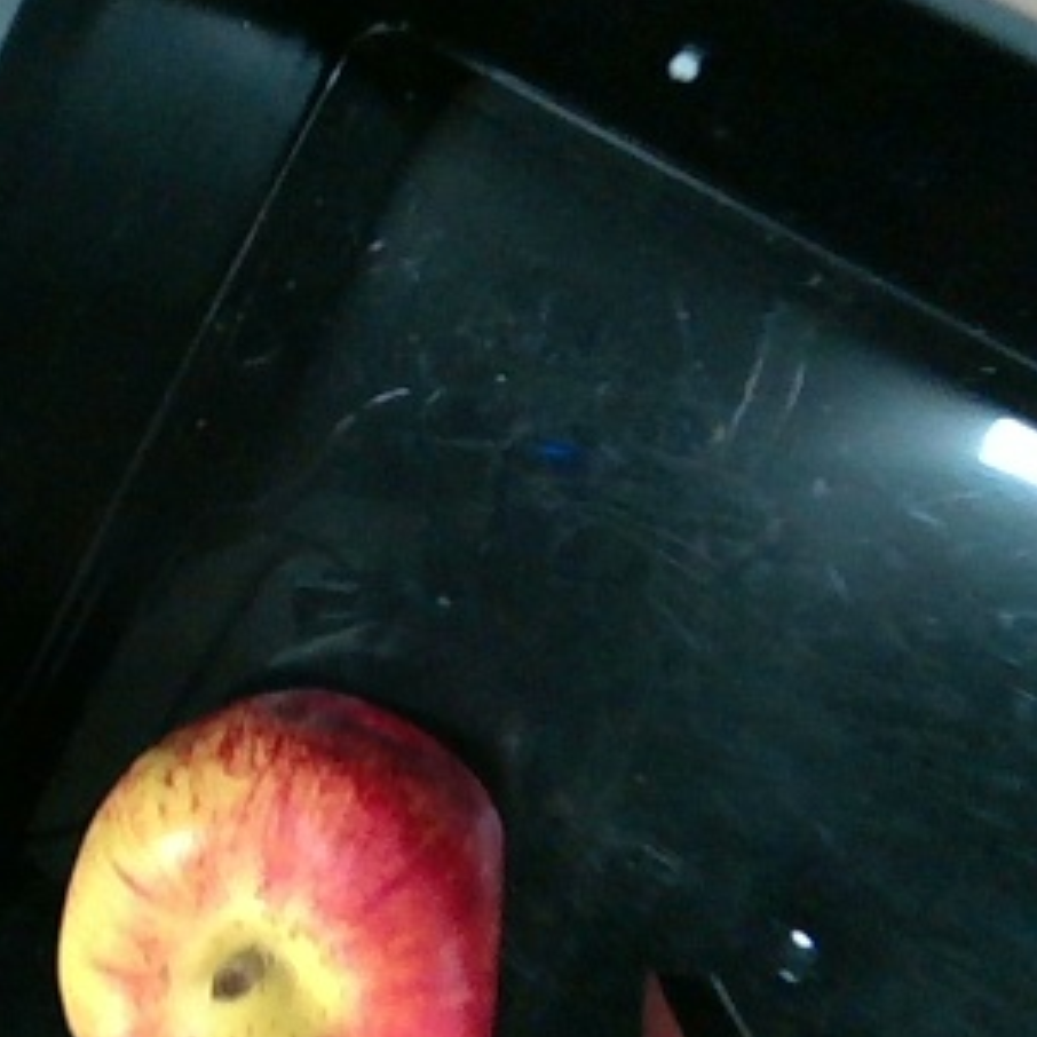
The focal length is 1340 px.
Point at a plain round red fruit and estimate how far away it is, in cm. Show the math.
Location: (283, 894)
Endpoints: (60, 937), (499, 937)
Span in the image = 499 - 60 = 439 px
Actual span: about 6.4 cm
Distance = focal length * actual span / span in the image = 1340 * 6.4 / 439 = 19.5 cm
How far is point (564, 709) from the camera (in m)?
0.242
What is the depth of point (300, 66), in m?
0.230
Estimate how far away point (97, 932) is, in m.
0.192
